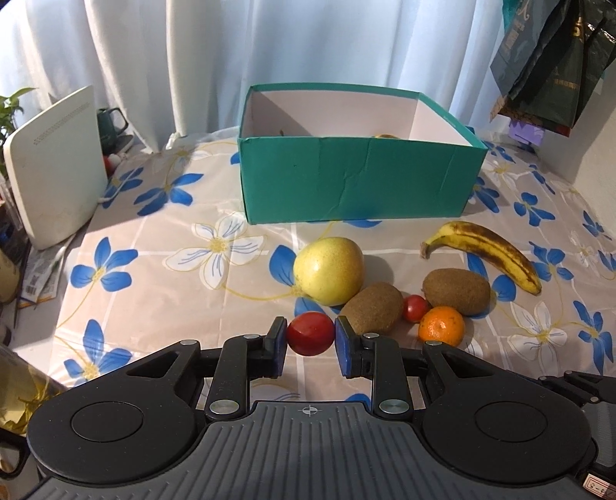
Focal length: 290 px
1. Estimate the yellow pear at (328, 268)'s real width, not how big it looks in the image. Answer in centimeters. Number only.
6
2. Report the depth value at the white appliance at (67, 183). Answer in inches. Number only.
11
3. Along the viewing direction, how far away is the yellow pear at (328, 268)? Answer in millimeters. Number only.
229
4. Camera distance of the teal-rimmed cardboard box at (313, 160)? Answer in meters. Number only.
0.27
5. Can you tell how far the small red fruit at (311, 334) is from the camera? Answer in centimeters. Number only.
13
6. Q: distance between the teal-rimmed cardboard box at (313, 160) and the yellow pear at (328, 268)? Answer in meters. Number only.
0.11
